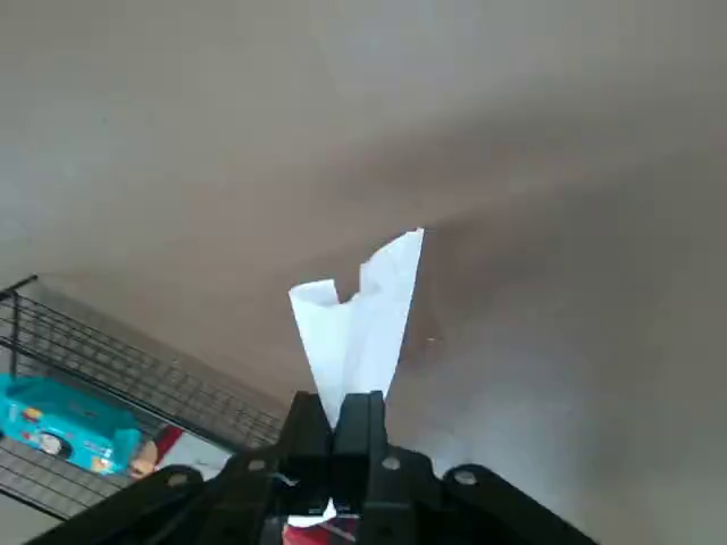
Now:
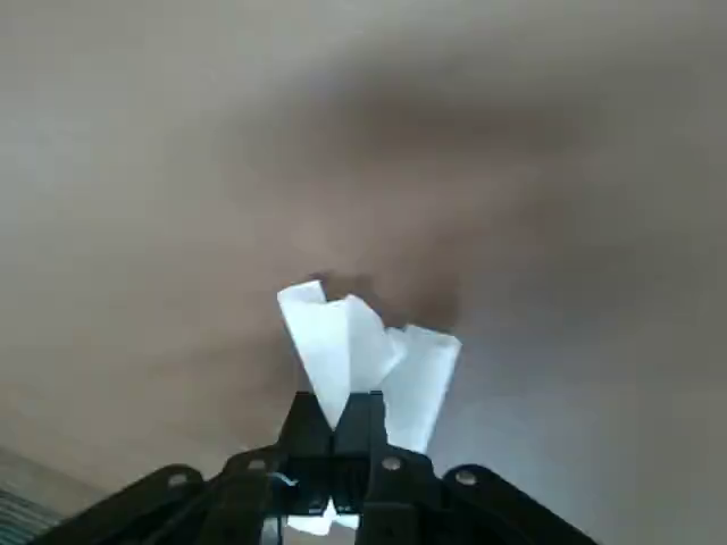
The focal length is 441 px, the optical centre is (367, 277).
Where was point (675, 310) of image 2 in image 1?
[613, 223]
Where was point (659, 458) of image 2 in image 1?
[611, 324]
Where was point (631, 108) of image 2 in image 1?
[582, 109]
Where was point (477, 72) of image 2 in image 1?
[504, 90]
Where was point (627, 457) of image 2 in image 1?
[592, 325]
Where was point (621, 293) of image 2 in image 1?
[583, 213]
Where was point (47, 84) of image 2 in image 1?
[264, 94]
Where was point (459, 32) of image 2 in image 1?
[496, 70]
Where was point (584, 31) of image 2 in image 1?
[558, 71]
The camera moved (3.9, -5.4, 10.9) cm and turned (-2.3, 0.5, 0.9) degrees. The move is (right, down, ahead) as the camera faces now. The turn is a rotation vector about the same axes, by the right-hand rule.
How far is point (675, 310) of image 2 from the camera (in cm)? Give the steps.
In image 1: (613, 223)
Lens distortion: small
Corrected for the turn = (613, 223) rotated by (2.3, -0.5, -0.9) degrees = (608, 201)
Parallax in y = 201 − 310 = -109 px
Pixels from centre = 201 − 277 = -76 px
Depth = (focal length × move down − pixels from centre × move ahead) ÷ parallax = (441 × (-5.4) − (-76) × 10.9) ÷ (-109) = (-2381.4 − (-828.4)) ÷ (-109) = -1553 ÷ (-109) = 14.2 cm
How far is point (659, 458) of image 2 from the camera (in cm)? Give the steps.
In image 1: (611, 324)
Lens distortion: small
Corrected for the turn = (611, 324) rotated by (2.3, -0.5, -0.9) degrees = (606, 302)
Parallax in y = 302 − 458 = -156 px
Pixels from centre = 302 − 277 = 25 px
Depth = (focal length × move down − pixels from centre × move ahead) ÷ parallax = (441 × (-5.4) − 25 × 10.9) ÷ (-156) = (-2381.4 − 272.5) ÷ (-156) = -2653.9 ÷ (-156) = 17.0 cm
